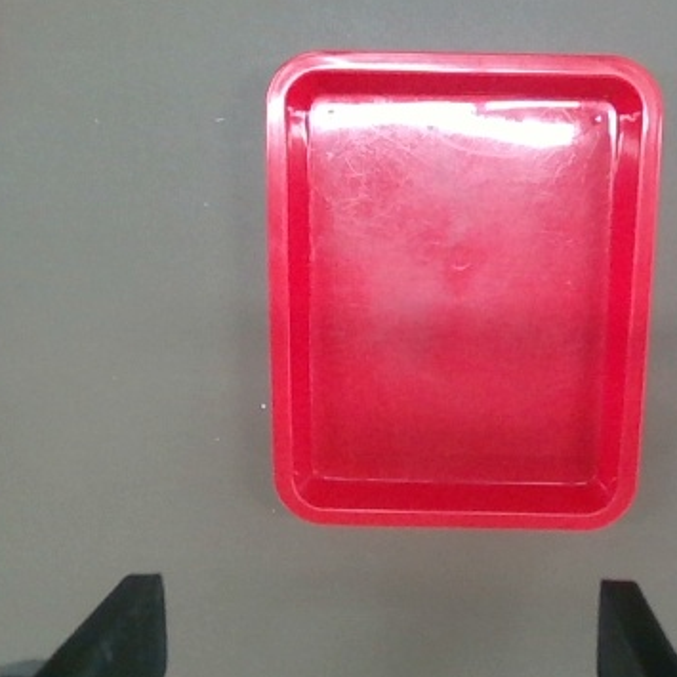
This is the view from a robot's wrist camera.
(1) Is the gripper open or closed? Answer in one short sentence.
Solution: The gripper is open, with its two fingers set well apart.
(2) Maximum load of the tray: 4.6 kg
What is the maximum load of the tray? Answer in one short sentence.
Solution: The tray's maximum load is 4.6 kg.
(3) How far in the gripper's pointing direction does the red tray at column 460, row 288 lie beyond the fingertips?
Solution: 38.4 cm.
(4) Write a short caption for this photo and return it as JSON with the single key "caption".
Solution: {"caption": "An empty red tray on a grey surface, seen from above a gripper"}
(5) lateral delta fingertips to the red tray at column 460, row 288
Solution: About 3.1 cm to the right.
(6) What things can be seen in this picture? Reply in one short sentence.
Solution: A red tray, a grey surface and two dark gripper fingers are in view.
